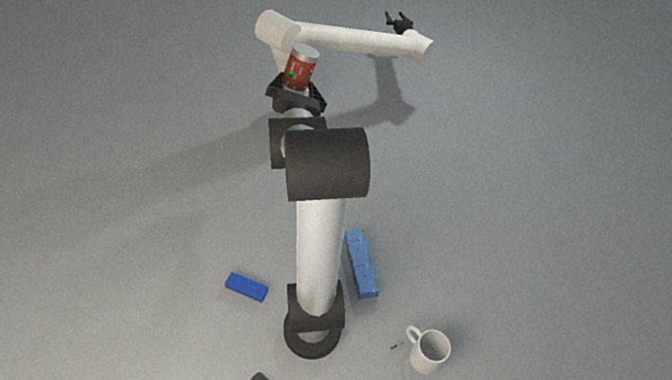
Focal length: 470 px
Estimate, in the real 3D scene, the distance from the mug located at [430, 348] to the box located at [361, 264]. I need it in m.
0.25
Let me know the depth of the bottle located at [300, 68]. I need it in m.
1.12
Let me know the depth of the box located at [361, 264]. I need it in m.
1.19
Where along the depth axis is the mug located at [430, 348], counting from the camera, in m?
1.11
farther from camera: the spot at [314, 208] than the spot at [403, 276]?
No
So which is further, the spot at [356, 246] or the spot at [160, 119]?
spot at [160, 119]
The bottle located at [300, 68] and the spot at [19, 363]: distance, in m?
0.89
